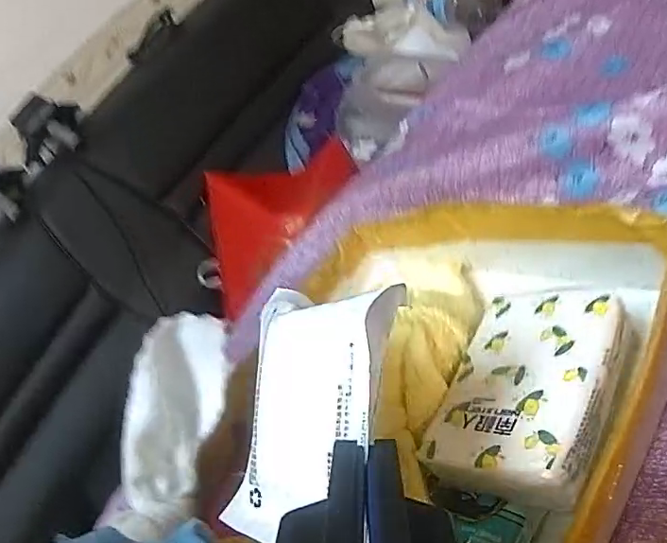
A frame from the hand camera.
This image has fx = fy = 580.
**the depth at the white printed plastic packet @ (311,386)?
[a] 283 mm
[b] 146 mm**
[b]

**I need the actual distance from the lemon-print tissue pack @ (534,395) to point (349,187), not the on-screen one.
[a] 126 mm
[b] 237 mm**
[b]

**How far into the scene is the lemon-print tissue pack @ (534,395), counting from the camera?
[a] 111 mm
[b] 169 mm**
[b]

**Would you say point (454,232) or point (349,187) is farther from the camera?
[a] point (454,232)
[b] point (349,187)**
[b]

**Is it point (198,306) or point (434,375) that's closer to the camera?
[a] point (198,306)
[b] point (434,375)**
[b]

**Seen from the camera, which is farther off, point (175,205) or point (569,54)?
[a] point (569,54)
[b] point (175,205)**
[b]

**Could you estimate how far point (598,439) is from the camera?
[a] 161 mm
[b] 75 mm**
[a]

